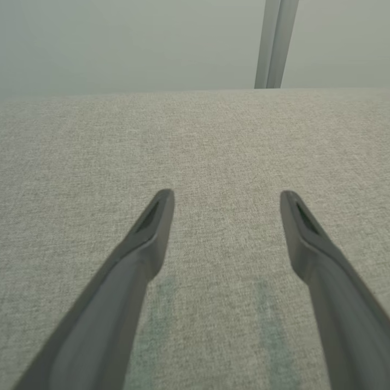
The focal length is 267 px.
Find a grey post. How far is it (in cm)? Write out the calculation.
Location: (274, 40)
Edge pixels: (260, 40), (289, 44)
Size in the image = sqrt((289 - 260)^2 + (44 - 40)^2) = 29 px
Real size ≈ 6.9 cm
Distance = focal length * real size / size in the image = 267 * 6.9 / 29 = 63.5 cm
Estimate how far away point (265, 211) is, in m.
0.169
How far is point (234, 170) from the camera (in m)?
0.198
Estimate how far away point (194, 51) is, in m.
0.576
